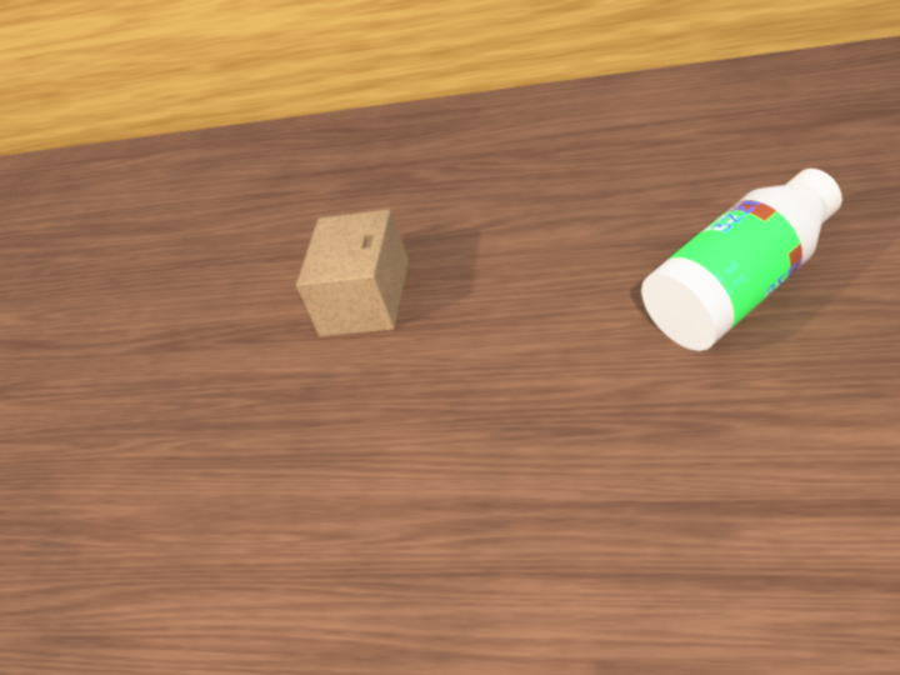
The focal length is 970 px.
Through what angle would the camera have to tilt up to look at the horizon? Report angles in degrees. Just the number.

42

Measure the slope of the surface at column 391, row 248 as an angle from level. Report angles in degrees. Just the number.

90

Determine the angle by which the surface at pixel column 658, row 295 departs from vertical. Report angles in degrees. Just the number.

0

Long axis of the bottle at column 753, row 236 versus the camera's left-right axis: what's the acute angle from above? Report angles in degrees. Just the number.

40

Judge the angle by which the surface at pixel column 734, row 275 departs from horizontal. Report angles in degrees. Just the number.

47

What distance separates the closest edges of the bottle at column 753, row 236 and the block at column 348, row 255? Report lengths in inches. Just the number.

6.0

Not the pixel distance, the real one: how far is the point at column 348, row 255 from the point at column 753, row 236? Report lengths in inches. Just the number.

9.2

